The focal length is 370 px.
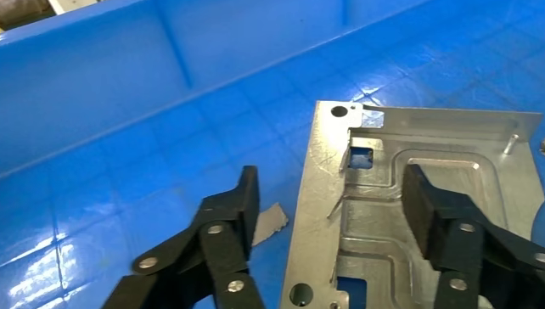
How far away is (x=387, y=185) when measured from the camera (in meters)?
0.226

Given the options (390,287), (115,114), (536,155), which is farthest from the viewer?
(115,114)

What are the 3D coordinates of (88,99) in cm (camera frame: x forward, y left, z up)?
(30.8, 14.5, 4.3)

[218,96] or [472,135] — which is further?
[218,96]

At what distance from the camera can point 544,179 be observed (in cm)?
23.0

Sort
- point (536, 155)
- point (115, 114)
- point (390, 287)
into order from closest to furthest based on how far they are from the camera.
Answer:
point (390, 287) → point (536, 155) → point (115, 114)

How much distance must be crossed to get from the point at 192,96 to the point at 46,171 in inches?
5.22

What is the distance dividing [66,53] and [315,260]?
23.2 centimetres

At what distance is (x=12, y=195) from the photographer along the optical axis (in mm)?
301

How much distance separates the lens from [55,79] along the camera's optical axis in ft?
0.943

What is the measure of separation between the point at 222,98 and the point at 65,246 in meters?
0.169

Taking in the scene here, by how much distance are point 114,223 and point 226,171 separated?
0.084m

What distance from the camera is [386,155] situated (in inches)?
9.50

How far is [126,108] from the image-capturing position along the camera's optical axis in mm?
326

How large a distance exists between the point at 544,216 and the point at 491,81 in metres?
0.138

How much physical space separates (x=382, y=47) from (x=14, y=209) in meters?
0.342

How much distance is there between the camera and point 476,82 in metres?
0.304

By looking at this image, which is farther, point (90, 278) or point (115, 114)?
point (115, 114)

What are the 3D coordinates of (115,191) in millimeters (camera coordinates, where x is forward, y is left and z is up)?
(285, 116, -28)

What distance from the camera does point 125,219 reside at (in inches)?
10.41

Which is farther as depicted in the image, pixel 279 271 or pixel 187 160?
pixel 187 160

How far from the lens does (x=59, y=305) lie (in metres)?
0.228

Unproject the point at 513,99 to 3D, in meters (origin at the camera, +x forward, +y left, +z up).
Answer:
(0.284, -0.196, 0.045)
